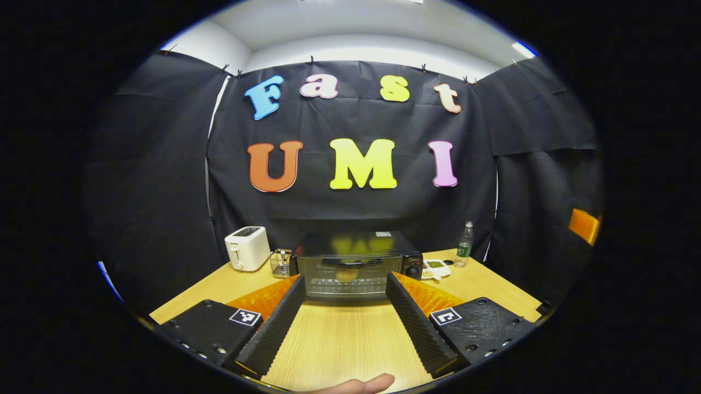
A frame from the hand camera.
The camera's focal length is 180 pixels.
depth of the white toaster at pixel (x=247, y=248) Answer: 20.3in
Is the spot at pixel (x=283, y=242) further back in the scene than the spot at pixel (x=311, y=267)? Answer: Yes
Tell me how far into the scene the black electric oven at pixel (x=355, y=262) sits, measured from the camera. Answer: 14.3in
Depth estimate for the spot at pixel (x=474, y=237), please. Answer: 30.8in
Which one is deeper in the image, the spot at pixel (x=414, y=222) or the spot at pixel (x=243, y=274)? Answer: The spot at pixel (x=414, y=222)
How far away from the viewer does the spot at pixel (x=205, y=251) sit? Answer: 26.3in
Find the distance between the spot at pixel (x=291, y=92) and the camera. Answer: 29.8in
